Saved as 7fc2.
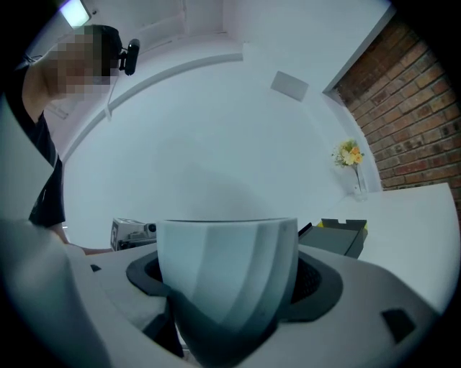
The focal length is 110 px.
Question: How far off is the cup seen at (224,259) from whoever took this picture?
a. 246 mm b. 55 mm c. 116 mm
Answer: b

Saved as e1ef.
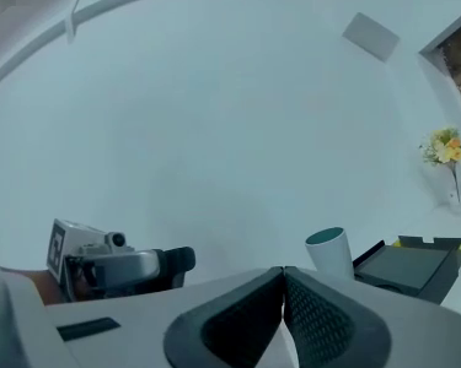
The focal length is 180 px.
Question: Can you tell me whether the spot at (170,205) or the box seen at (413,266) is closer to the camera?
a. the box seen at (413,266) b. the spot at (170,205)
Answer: a

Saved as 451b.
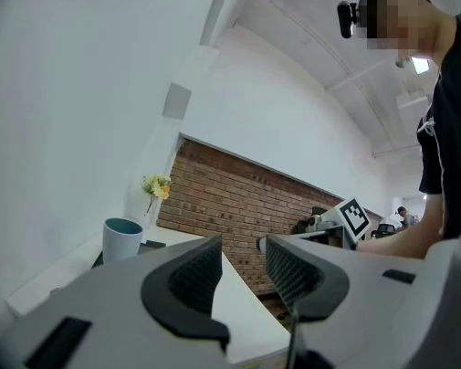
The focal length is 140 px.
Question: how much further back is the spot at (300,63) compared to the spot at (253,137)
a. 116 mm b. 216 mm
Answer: b

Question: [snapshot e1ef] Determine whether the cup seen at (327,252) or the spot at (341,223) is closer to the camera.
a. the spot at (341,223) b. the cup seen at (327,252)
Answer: b

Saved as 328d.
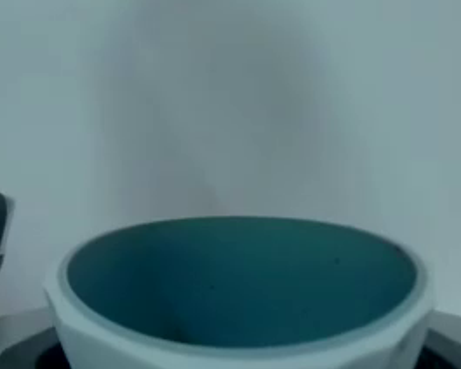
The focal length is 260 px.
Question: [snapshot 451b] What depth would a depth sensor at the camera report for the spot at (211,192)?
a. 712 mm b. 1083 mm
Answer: b

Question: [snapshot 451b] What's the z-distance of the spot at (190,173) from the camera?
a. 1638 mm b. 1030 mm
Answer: b

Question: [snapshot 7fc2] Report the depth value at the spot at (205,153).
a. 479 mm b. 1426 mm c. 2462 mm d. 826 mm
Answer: a

